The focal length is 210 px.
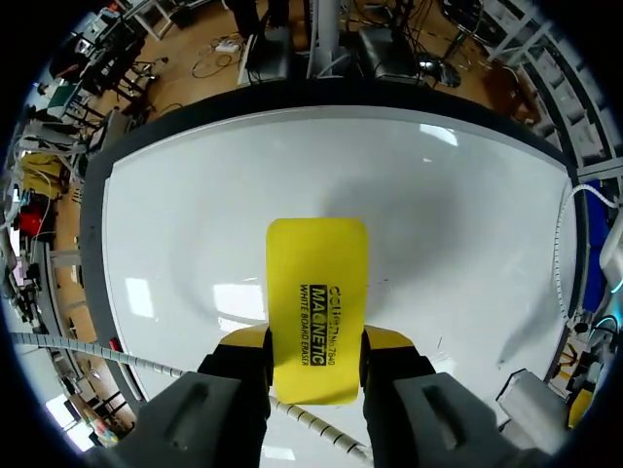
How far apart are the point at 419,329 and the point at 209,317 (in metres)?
0.208

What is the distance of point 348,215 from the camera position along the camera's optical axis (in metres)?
0.171

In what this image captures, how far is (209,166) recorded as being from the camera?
0.577 ft

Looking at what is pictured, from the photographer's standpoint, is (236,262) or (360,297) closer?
(360,297)

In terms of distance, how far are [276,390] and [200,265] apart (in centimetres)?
14.1

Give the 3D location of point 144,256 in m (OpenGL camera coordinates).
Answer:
(-0.204, -0.022, -0.180)

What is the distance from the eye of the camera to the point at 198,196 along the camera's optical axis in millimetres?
177

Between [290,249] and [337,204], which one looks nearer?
[290,249]

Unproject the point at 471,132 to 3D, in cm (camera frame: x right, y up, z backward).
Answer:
(17.9, 12.3, -16.2)

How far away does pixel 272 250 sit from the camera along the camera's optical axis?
9.2 cm

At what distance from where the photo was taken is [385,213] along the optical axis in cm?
16.9

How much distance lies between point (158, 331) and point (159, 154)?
219mm

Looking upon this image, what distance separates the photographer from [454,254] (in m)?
0.166

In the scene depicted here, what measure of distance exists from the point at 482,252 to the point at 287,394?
217 millimetres

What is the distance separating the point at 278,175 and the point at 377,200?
0.088 meters

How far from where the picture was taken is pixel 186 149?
17.7 cm

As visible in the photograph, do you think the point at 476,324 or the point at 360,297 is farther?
the point at 476,324

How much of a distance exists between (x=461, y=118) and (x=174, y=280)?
1.212ft

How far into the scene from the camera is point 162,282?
0.179 m

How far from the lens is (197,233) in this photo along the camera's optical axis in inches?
6.96

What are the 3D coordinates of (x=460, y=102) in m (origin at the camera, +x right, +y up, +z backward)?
(0.177, 0.166, -0.162)
